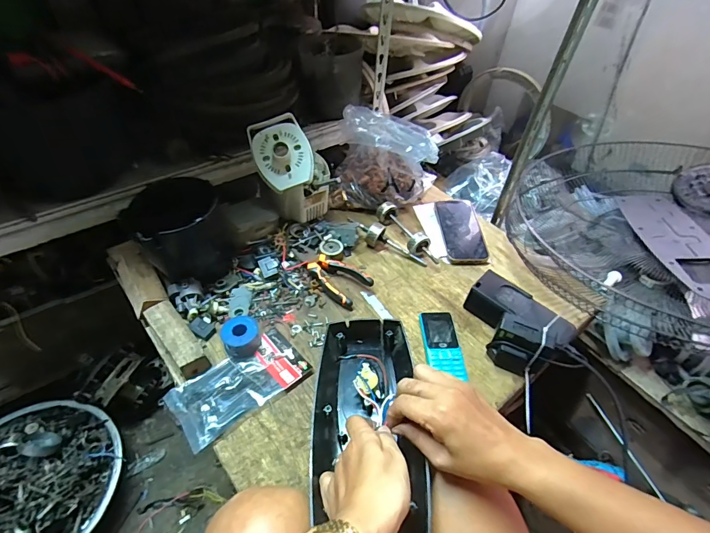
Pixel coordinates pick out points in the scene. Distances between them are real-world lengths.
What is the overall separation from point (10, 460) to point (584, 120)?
1553mm

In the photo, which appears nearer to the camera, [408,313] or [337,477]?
[337,477]

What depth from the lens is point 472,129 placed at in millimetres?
996

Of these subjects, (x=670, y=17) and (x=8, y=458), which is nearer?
(x=8, y=458)

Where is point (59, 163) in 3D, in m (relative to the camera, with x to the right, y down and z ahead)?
(-0.484, -0.169, 0.644)

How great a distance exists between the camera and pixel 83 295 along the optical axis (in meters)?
0.736

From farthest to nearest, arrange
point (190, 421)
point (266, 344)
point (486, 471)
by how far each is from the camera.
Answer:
1. point (266, 344)
2. point (190, 421)
3. point (486, 471)

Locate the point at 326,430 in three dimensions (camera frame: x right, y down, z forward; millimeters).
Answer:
(-31, 178, 427)

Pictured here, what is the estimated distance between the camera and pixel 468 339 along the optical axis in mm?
625

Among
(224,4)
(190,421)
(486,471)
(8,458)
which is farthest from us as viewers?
(224,4)

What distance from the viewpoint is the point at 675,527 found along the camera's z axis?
0.287 meters

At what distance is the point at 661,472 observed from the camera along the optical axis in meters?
0.685

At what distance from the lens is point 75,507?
25.35 inches

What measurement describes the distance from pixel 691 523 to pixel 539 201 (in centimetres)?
82.6

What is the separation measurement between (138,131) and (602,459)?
1043 mm

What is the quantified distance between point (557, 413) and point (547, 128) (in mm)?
730

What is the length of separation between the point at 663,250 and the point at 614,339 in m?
0.186

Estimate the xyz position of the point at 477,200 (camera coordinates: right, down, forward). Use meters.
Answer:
(0.304, -0.165, 0.980)

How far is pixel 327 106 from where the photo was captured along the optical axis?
2.794 feet

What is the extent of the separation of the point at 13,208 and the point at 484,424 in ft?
2.501

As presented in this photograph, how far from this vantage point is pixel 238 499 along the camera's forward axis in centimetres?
36.3

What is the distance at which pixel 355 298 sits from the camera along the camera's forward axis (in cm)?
67.0
